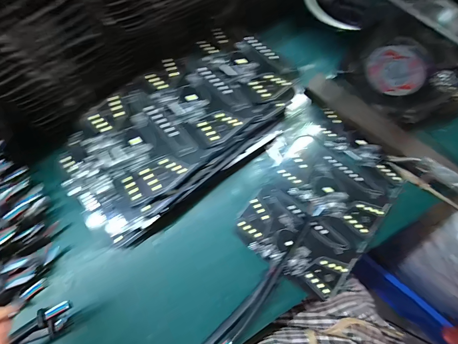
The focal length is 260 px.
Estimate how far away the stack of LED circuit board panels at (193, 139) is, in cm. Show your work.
Opposite edges: (85, 220), (297, 70)
True size ≈ 30.8 cm
Apparent size = sqrt((297 - 85)^2 + (220 - 70)^2) = 260 px
Depth = focal length * true size / apparent size = 260 * 30.8 / 260 = 30.8 cm
